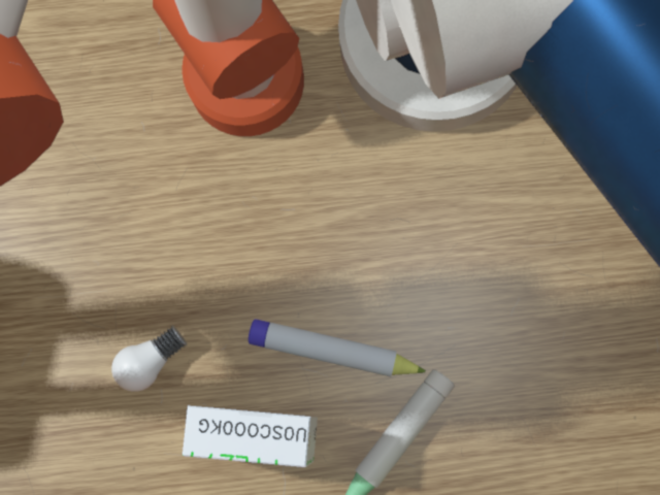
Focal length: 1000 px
From the lens, the bulb at (145, 360) is about 635 mm away.
The photo places the box at (250, 436) at a depth of 570 mm.
Measured point to point, the box at (250, 436) and the bulb at (145, 360) are 103 mm apart.
Seen from the camera, pixel (659, 30) lies at a depth of 387 mm.
Relative to the camera, the marker at (330, 349) sits at a depth of 641 mm.
Straight-line distance, the marker at (330, 349) to pixel (24, 175): 242 mm.
